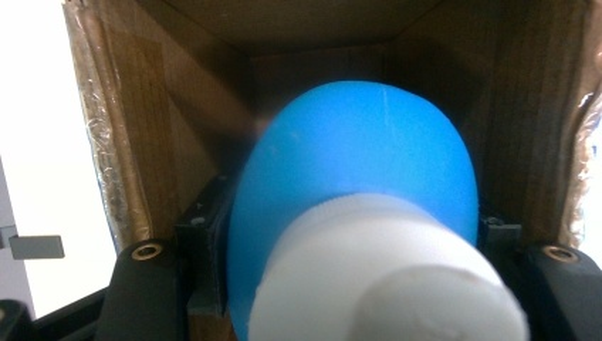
deeper object, the point at (87, 191) vs the blue bottle at (355, 158): The point at (87, 191).
d(the blue bottle at (355, 158), the point at (87, 191)): 28 centimetres.
dist the point at (506, 94) to the point at (183, 240): 10 centimetres.
the point at (286, 208) depth (from camera): 7 centimetres.
farther one between the point at (183, 240) and the point at (22, 218): The point at (22, 218).
deeper of the point at (100, 250) and the point at (506, 94): The point at (100, 250).
measured distance the point at (22, 218) to the point at (324, 145): 33 centimetres.
